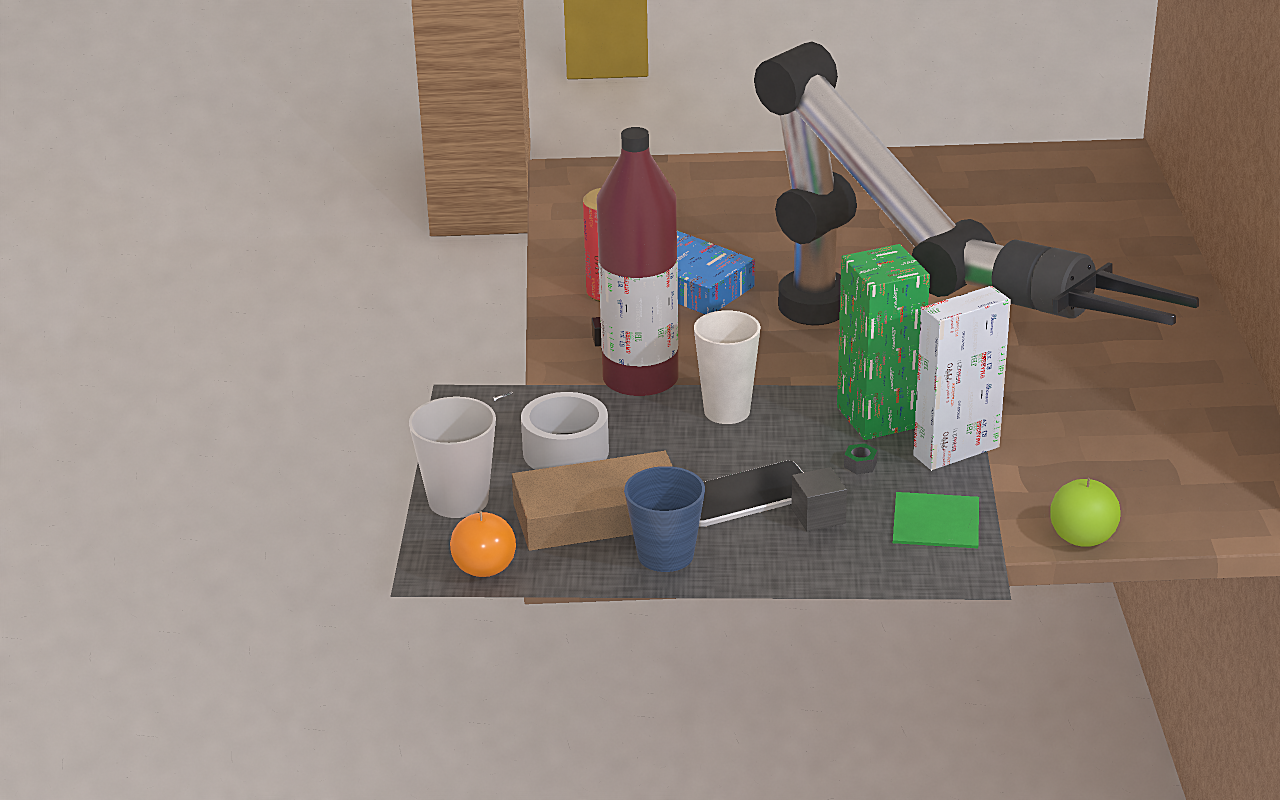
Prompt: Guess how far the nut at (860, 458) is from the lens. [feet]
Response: 8.3 feet.

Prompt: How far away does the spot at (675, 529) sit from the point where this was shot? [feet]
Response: The depth is 7.7 feet.

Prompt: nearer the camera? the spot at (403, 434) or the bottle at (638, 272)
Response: The bottle at (638, 272).

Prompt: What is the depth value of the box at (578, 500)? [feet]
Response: 8.0 feet from the camera.

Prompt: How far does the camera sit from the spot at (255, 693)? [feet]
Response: That's 10.9 feet.

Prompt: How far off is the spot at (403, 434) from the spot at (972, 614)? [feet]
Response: It's about 3.3 feet.

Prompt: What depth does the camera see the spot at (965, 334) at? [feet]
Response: Roughly 8.1 feet.

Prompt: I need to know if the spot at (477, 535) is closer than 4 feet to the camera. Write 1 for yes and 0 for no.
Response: 0

